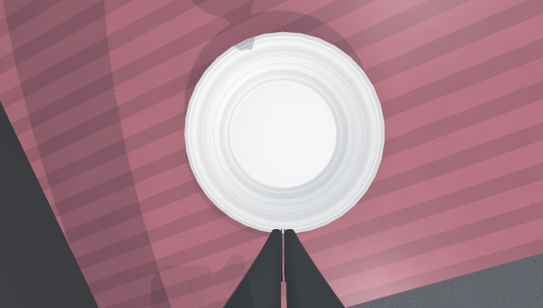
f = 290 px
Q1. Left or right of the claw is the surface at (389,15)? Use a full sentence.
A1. The surface at (389,15) is positioned to the gripper's right.

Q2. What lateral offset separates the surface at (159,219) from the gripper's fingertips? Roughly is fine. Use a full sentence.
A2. The lateral move that lines the hand up with the surface at (159,219) is 5 inches to the left.

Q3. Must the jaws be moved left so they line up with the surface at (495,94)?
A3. no

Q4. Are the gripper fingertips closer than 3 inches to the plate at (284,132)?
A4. no

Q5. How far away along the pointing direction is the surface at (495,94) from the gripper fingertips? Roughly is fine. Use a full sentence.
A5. The axial distance from the jaws to the surface at (495,94) is 5 inches.

